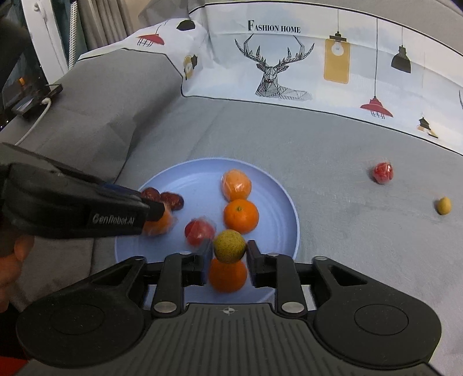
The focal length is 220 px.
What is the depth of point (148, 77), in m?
0.317
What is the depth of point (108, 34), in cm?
58.1
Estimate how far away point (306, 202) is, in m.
0.249
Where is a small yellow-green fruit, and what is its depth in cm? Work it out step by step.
Location: (230, 245)
Edges: (227, 229), (232, 263)
Span in the image = sqrt((232 - 227)^2 + (263 - 229)^2) = 34 px
Actual span ≈ 2.2 cm
Distance from the camera = focal length * actual span / span in the image = 220 * 2.2 / 34 = 14.2 cm
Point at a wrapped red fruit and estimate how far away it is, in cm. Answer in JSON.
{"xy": [382, 172], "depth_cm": 23.9}
